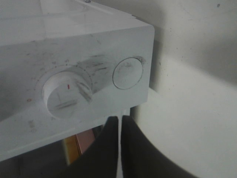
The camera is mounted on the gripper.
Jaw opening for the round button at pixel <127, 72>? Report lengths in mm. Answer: 34 millimeters
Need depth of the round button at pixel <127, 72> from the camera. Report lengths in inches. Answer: 7.1 inches
